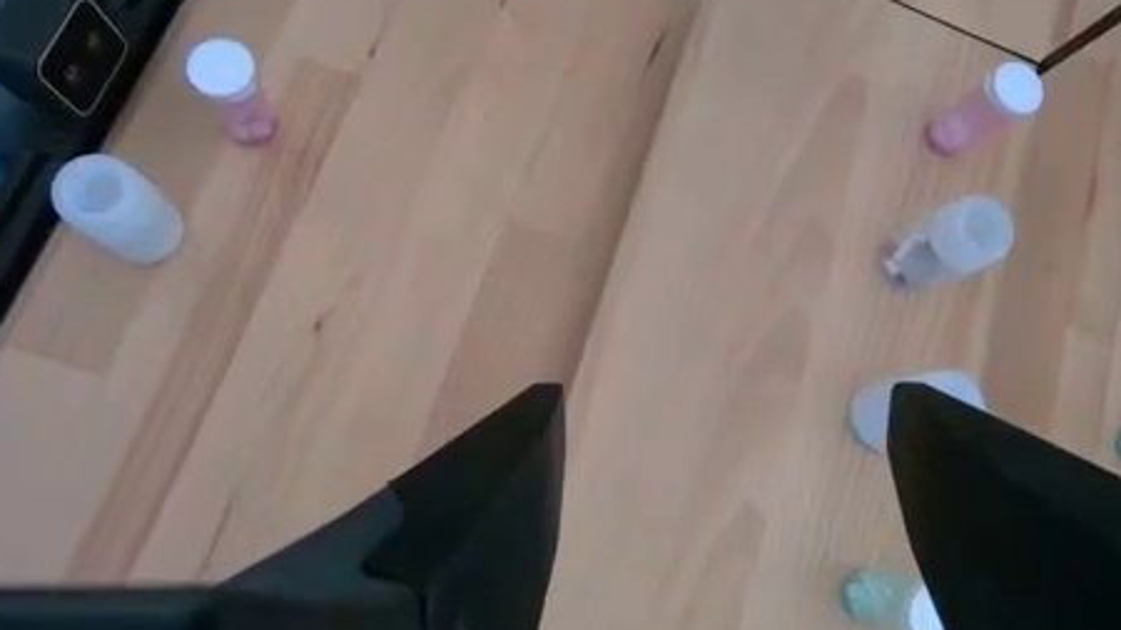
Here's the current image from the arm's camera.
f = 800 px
Swiping on a touchscreen showing this image from the pink bottle located at (1010, 93) straight over to the white-topped bottle located at (108, 202), would the swipe go left or right? -> left
A vertical line starts at the photo's centre and slides sideways. To reach a side edge without ever crossing the pink bottle located at (1010, 93), which way should it slide, left or right? -> left
Which vertical line of a 3x3 composition grid lies farther from the white-topped bottle located at (108, 202): right or left? -> right
Tearing strips off a print of this image starting at its top, which of the pink bottle located at (1010, 93) or the white-topped bottle located at (108, 202) is torn away first? -> the pink bottle
